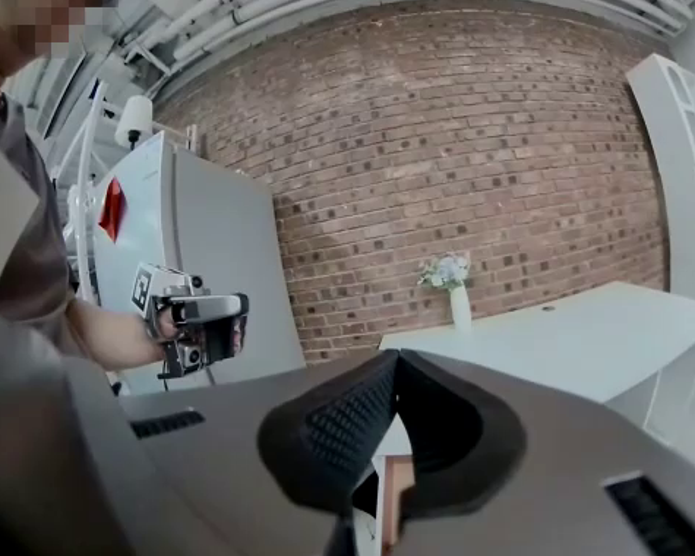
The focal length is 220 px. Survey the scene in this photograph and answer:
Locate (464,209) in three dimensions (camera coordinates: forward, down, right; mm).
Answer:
(812, -282, 490)

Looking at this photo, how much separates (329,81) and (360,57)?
20.6 cm

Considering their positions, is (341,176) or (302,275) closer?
(341,176)

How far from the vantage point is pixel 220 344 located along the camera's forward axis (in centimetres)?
28.1

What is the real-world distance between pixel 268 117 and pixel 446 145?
3.057ft

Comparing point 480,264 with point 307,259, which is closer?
point 480,264

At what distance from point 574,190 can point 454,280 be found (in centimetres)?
77.2

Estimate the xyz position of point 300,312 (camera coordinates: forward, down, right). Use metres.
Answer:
(1.105, 0.168, -0.229)

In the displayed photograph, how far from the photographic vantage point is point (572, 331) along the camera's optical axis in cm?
51.2

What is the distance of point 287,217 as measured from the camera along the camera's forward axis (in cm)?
103.9

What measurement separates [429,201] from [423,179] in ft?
0.33

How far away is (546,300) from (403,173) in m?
0.90

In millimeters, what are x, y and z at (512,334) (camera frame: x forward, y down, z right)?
(665, 229, 587)

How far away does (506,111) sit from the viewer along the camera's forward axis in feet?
2.17

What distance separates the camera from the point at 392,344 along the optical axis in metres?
0.89

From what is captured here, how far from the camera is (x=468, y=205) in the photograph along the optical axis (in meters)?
0.80

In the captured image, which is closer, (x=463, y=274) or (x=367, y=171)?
(x=463, y=274)

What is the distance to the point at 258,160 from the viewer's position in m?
1.04

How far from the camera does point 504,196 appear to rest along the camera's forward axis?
2.465 ft

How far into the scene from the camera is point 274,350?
86.0 centimetres

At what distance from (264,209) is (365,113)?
2.075 ft
